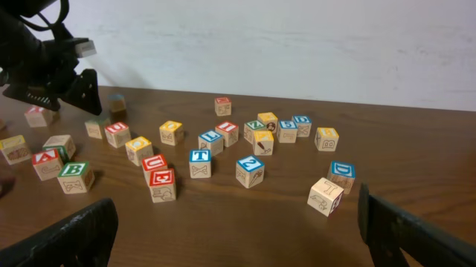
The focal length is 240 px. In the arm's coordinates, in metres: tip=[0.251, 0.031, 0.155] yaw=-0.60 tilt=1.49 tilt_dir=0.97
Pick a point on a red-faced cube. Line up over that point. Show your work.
Red-faced cube: pixel (227, 129)
Going straight down, the gripper lands: below the image
Offset right in the image ≈ -0.017 m
Offset up in the image ≈ 0.299 m
Image right, in the arm's axes = (cos(yaw), sin(yaw)) = (cos(-0.60), sin(-0.60)) = (0.825, -0.565)
Image up, in the arm's axes = (-sin(yaw), cos(yaw)) = (0.565, 0.825)
Move = offset right × image right + offset up × image up = -0.017 × (0.825, -0.565) + 0.299 × (0.565, 0.825) = (0.155, 0.256) m
Target = tip + move = (0.251, 0.031) + (0.155, 0.256) = (0.406, 0.287) m
Length of the move = √(0.155² + 0.256²) = 0.299 m
Lined up before moving (within 0.02 m)? 0.299 ≥ 0.02, so no
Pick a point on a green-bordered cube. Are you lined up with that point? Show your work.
Green-bordered cube: pixel (76, 174)
Going straight down, the gripper lands: below the image
Offset right in the image ≈ -0.207 m
Offset up in the image ≈ 0.176 m
Image right, in the arm's axes = (cos(yaw), sin(yaw)) = (cos(-0.60), sin(-0.60)) = (0.825, -0.565)
Image up, in the arm's axes = (-sin(yaw), cos(yaw)) = (0.565, 0.825)
Move = offset right × image right + offset up × image up = -0.207 × (0.825, -0.565) + 0.176 × (0.565, 0.825) = (-0.071, 0.262) m
Target = tip + move = (0.251, 0.031) + (-0.071, 0.262) = (0.180, 0.293) m
Length of the move = √((-0.071)² + 0.262²) = 0.271 m
Lined up (within 0.02 m)? 0.271 ≥ 0.02, so no
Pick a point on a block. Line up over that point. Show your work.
Block: pixel (326, 191)
Going straight down, the gripper lands: below the image
Offset right in the image ≈ 0.111 m
Offset up in the image ≈ 0.161 m
Image right, in the arm's axes = (cos(yaw), sin(yaw)) = (cos(-0.60), sin(-0.60)) = (0.825, -0.565)
Image up, in the arm's axes = (-sin(yaw), cos(yaw)) = (0.565, 0.825)
Move = offset right × image right + offset up × image up = 0.111 × (0.825, -0.565) + 0.161 × (0.565, 0.825) = (0.183, 0.070) m
Target = tip + move = (0.251, 0.031) + (0.183, 0.070) = (0.434, 0.101) m
Length of the move = √(0.183² + 0.070²) = 0.196 m
Lined up before moving (within 0.02 m)? 0.196 ≥ 0.02, so no
